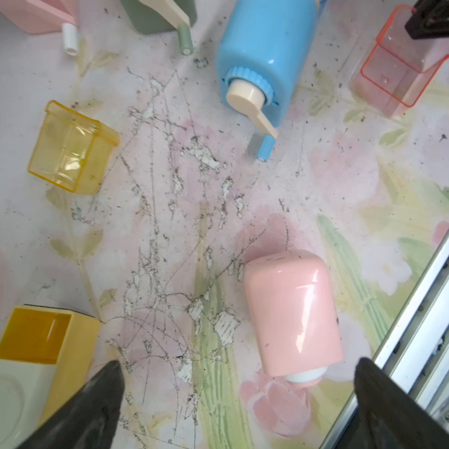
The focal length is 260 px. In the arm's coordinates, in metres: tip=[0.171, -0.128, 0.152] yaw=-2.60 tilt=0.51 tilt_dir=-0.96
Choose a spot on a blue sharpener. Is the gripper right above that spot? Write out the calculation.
Blue sharpener: pixel (268, 52)
Where the gripper would land: (246, 291)
Gap right in the image ≈ 0.016 m
Gap up in the image ≈ 0.148 m
Image right, in the arm's axes = (cos(yaw), sin(yaw)) = (cos(-2.60), sin(-2.60)) = (-0.857, -0.516)
Image up, in the arm's axes = (-sin(yaw), cos(yaw)) = (0.516, -0.857)
Move = gap right · image right + gap up · image up = 0.016 · (-0.857, -0.516) + 0.148 · (0.516, -0.857) = (0.063, -0.135) m
Goal = tip + move = (0.171, -0.128) + (0.063, -0.135) = (0.234, -0.263) m
Distance to move = √(0.063² + (-0.135)²) = 0.149 m
Lined up (within 0.02 m)? 0.149 ≥ 0.02, so no
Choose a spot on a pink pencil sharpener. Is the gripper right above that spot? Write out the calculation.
Pink pencil sharpener: pixel (291, 310)
Where the gripper would land: (246, 291)
Gap right in the image ≈ 0.028 m
Gap up in the image ≈ 0.005 m (measured parallel to the ground, though from here the point appears below the landing spot)
Image right, in the arm's axes = (cos(yaw), sin(yaw)) = (cos(-2.60), sin(-2.60)) = (-0.857, -0.516)
Image up, in the arm's axes = (-sin(yaw), cos(yaw)) = (0.516, -0.857)
Move = gap right · image right + gap up · image up = 0.028 · (-0.857, -0.516) + 0.005 · (0.516, -0.857) = (-0.021, -0.019) m
Goal = tip + move = (0.171, -0.128) + (-0.021, -0.019) = (0.150, -0.147) m
Distance to move = √((-0.021)² + (-0.019)²) = 0.028 m
Lined up (within 0.02 m)? 0.028 ≥ 0.02, so no
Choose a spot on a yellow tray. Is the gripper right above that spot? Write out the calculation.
Yellow tray: pixel (71, 149)
Where the gripper would land: (246, 291)
Gap right in the image ≈ -0.161 m
Gap up in the image ≈ 0.124 m
Image right, in the arm's axes = (cos(yaw), sin(yaw)) = (cos(-2.60), sin(-2.60)) = (-0.857, -0.516)
Image up, in the arm's axes = (-sin(yaw), cos(yaw)) = (0.516, -0.857)
Move = gap right · image right + gap up · image up = -0.161 · (-0.857, -0.516) + 0.124 · (0.516, -0.857) = (0.202, -0.023) m
Goal = tip + move = (0.171, -0.128) + (0.202, -0.023) = (0.373, -0.151) m
Distance to move = √(0.202² + (-0.023)²) = 0.203 m
Lined up (within 0.02 m)? 0.203 ≥ 0.02, so no
